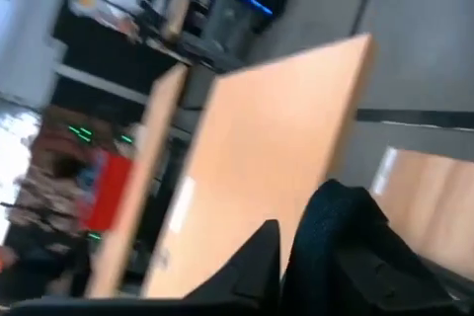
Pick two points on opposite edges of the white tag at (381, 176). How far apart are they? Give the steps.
True span ≈ 7.1 cm
Opposite edges: (376, 193), (392, 147)
Span in the image = √((392 − 376)² + (193 − 147)²) = 49 px
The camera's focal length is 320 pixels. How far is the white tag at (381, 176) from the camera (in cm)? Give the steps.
Depth = focal length × true span / span in the image = 320 × 7.1 / 49 = 46.4 cm
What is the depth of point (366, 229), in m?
0.09
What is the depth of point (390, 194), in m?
0.43
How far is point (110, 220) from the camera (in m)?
2.24
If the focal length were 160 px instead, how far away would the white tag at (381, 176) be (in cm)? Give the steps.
Depth = focal length × true span / span in the image = 160 × 7.1 / 49 = 23.2 cm
